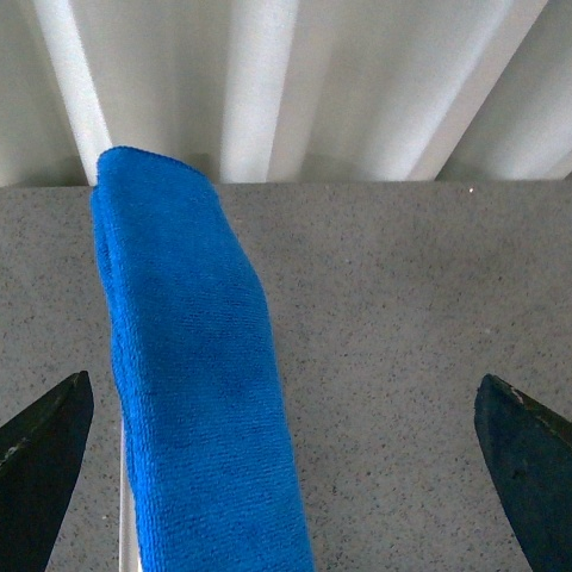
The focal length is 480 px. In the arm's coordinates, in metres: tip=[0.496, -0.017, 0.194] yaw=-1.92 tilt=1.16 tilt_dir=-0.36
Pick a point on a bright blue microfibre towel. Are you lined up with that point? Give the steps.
Bright blue microfibre towel: at (209, 458)
Spot straight below the gripper: (242, 525)
Error right in the image: about -0.017 m
Error up in the image: about 0.027 m
Image right, in the arm's axes = (cos(yaw), sin(yaw)) = (cos(-1.92), sin(-1.92)) = (-0.342, -0.940)
Image up, in the arm's axes = (-sin(yaw), cos(yaw)) = (0.940, -0.342)
Move = error right * image right + error up * image up = -0.017 * (-0.342, -0.940) + 0.027 * (0.940, -0.342) = (0.031, 0.007) m
Goal = tip + move = (0.496, -0.017) + (0.031, 0.007) = (0.527, -0.010) m
Distance to move = sqrt(0.031^2 + 0.007^2) = 0.032 m
Lined up (within 0.02 m)? 0.032 >= 0.02, so no
